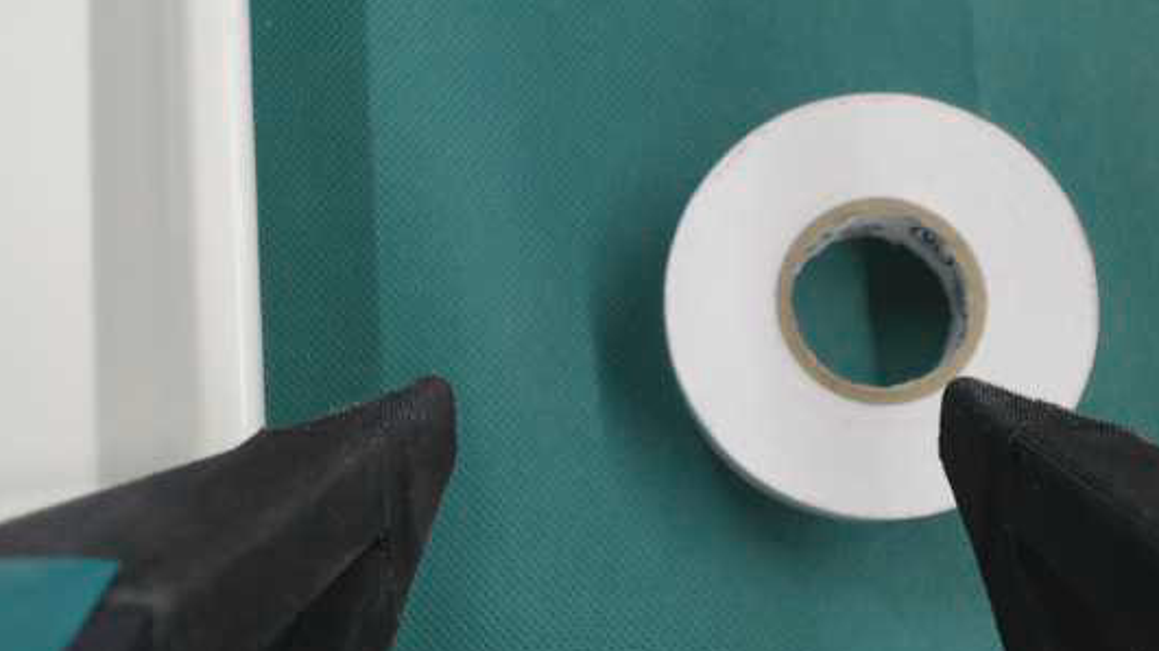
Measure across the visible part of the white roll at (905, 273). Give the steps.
Real span ~ 7.6 cm
Edges: (710, 438), (1039, 161)
Span in pixels = sqrt((1039 - 710)**2 + (438 - 161)**2) = 430 px
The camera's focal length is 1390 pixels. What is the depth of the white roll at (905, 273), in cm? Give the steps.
Depth = focal length * real span / span in pixels = 1390 * 7.6 / 430 = 24.6 cm
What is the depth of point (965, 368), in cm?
23.9
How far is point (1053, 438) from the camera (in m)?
0.132
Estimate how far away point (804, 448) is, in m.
0.237
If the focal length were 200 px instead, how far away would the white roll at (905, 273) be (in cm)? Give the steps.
Depth = focal length * real span / span in pixels = 200 * 7.6 / 430 = 3.5 cm
